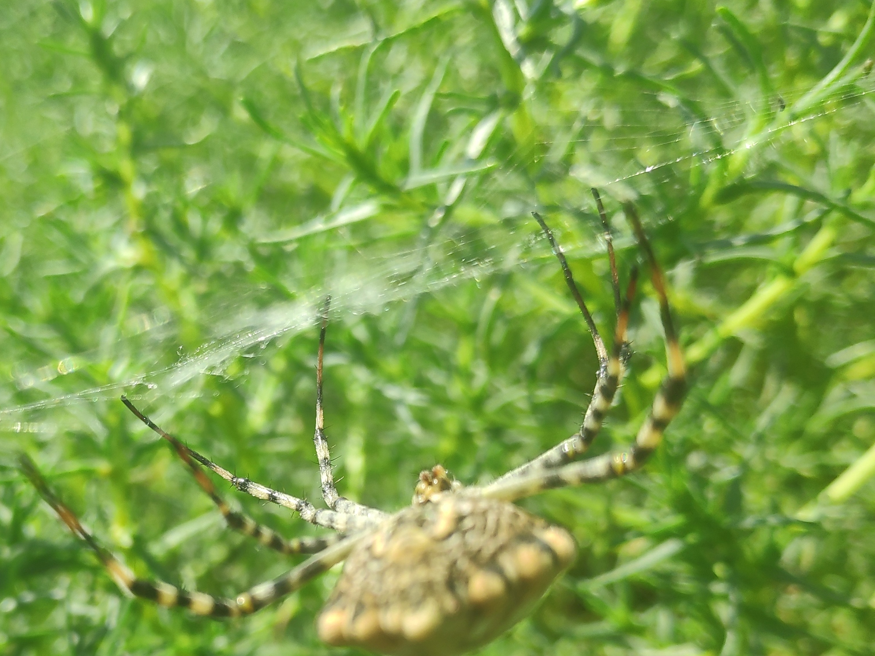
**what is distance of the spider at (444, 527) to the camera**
The depth is 92 mm.

